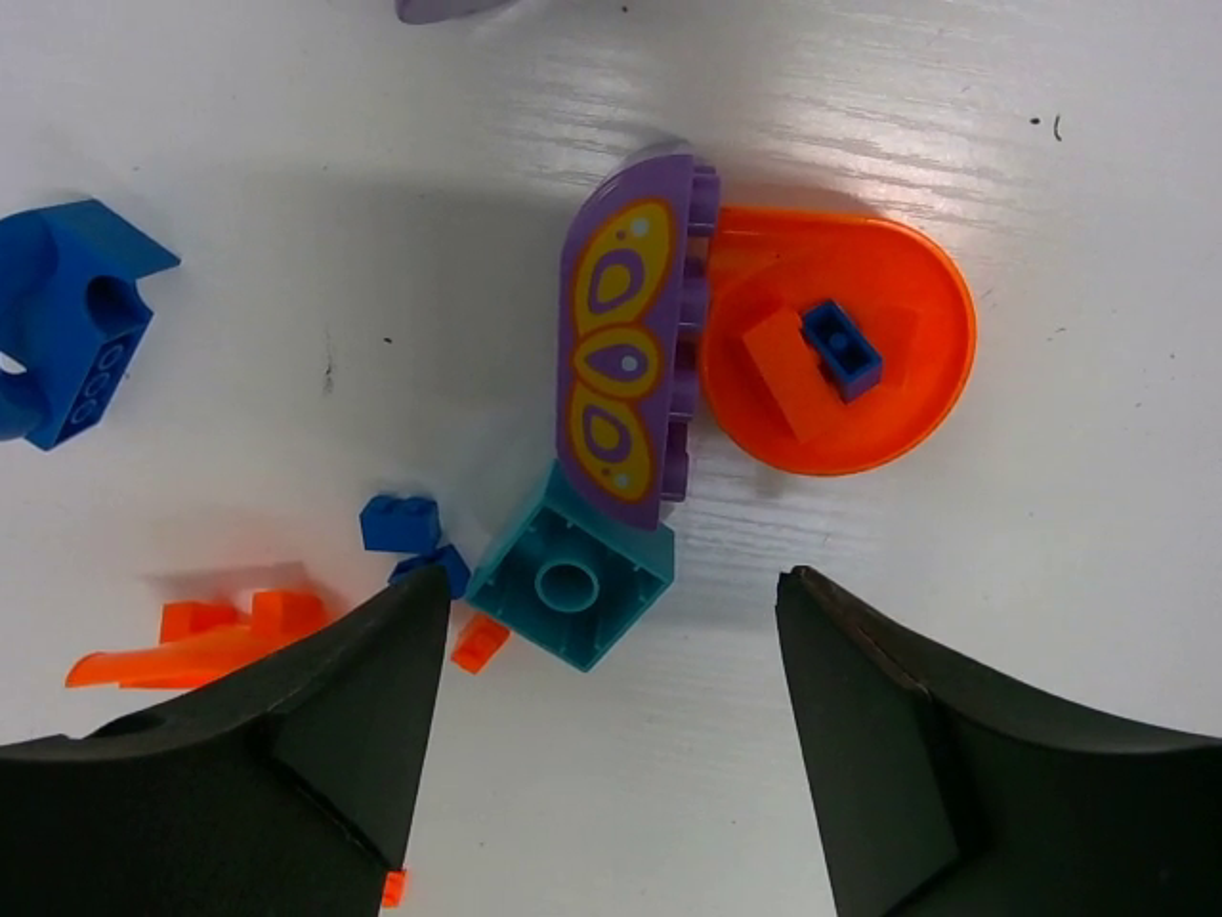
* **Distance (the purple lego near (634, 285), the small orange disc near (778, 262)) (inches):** 1.1
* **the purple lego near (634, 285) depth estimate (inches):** 4.5
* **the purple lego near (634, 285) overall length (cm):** 6.0
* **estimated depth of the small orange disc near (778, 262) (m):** 0.128
